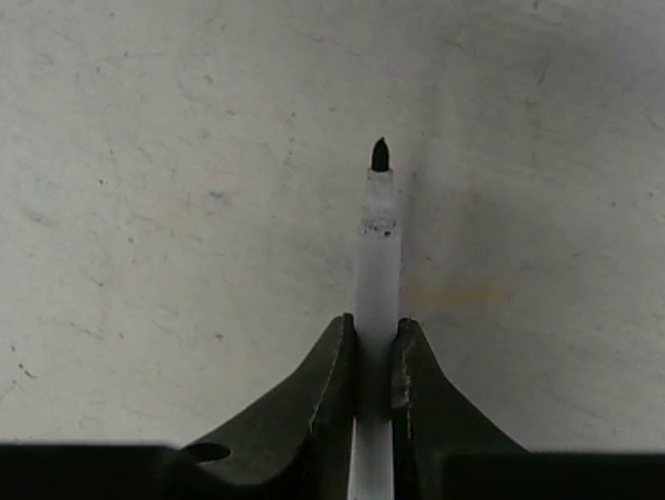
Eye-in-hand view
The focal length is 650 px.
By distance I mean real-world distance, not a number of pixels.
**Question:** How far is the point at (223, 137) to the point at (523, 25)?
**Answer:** 74mm

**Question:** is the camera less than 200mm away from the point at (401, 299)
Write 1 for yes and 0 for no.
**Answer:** 1

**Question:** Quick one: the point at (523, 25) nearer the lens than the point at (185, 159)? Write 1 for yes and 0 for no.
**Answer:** 1

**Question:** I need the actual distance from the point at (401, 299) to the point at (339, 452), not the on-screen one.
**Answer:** 50mm

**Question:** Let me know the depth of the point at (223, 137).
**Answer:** 160mm

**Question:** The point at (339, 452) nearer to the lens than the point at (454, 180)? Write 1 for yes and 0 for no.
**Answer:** 1

